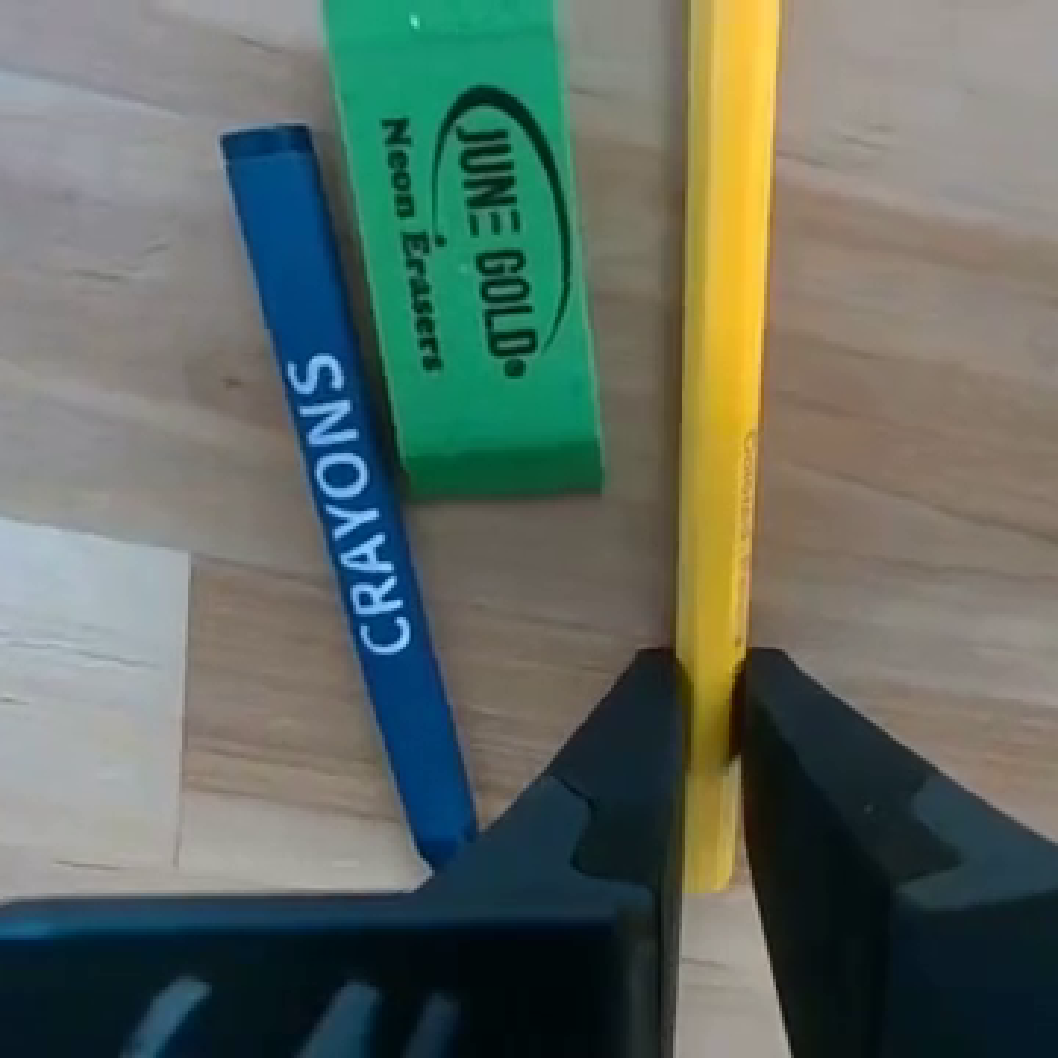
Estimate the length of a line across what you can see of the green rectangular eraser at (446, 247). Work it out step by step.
Real size ~ 1.9 cm
Edge pixels: (363, 256), (576, 234)
Size in the image = sqrt((576 - 363)**2 + (256 - 234)**2) = 214 px
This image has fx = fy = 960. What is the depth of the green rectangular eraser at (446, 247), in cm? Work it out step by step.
Distance from the camera = focal length * real size / size in the image = 960 * 1.9 / 214 = 8.5 cm
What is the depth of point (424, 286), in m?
0.084
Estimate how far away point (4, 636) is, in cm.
10.2
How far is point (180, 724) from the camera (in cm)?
10.8
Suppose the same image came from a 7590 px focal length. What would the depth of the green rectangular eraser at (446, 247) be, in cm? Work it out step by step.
Distance from the camera = focal length * real size / size in the image = 7590 * 1.9 / 214 = 67.4 cm
